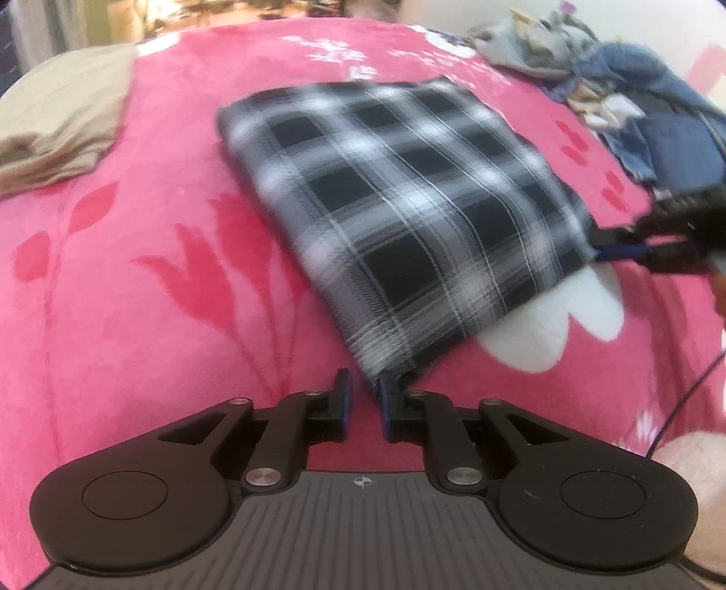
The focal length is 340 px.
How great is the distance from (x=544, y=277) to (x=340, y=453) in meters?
0.165

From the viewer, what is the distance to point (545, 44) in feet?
1.322

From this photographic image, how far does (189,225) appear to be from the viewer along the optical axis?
0.189 m

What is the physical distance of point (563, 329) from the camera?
0.204 m

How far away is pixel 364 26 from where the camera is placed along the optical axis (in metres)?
0.424

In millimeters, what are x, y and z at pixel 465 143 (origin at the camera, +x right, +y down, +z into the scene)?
(72, -113, 219)

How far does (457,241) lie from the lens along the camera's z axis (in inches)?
7.00

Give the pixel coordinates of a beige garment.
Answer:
(59,127)

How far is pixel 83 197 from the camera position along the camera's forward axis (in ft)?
0.607

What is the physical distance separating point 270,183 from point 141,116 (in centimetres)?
20.1

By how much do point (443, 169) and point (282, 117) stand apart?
0.110 m

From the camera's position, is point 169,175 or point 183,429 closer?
point 183,429

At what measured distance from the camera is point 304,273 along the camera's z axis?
18.6 cm

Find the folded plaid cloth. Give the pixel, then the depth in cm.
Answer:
(399, 200), 18.0 cm

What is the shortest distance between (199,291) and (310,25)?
477 mm

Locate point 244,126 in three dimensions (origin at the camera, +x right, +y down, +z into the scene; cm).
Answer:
(-7.9, -11.5, 19.5)

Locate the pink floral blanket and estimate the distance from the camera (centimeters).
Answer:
(136,272), 16.6 centimeters

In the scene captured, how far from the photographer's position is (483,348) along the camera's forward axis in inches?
7.25

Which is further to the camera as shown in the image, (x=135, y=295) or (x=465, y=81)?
(x=465, y=81)

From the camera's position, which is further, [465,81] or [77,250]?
[465,81]
